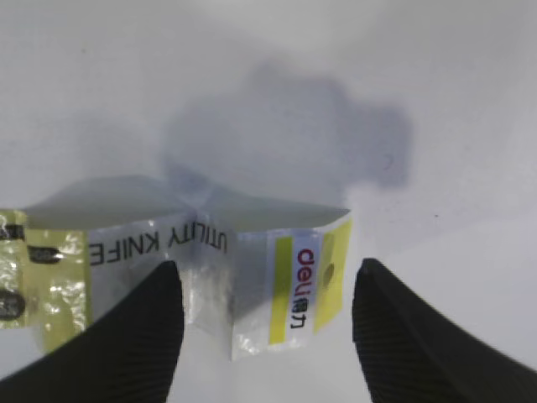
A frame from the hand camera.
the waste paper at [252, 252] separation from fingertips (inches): 0.5
